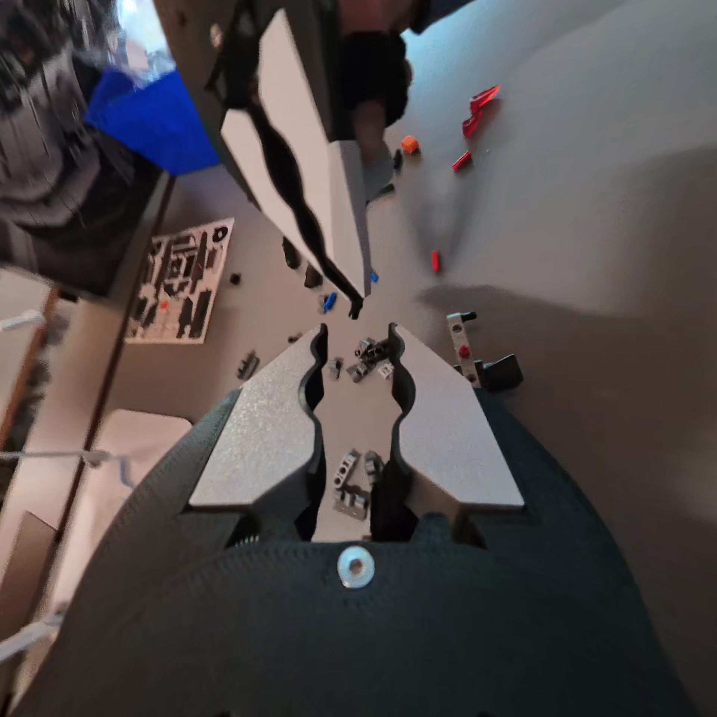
Assess if the spot at pixel x=401, y=266 is at a larger distance from the camera than the red pin located at x=463, y=351. (Y/N) Y
Assess if the spot at pixel x=316, y=340 is at a larger distance from the camera than the spot at pixel x=575, y=365. (Y/N) N
Assess if the spot at pixel x=294, y=337 is at a larger distance from the camera than the spot at pixel x=556, y=264. (Y/N) Y
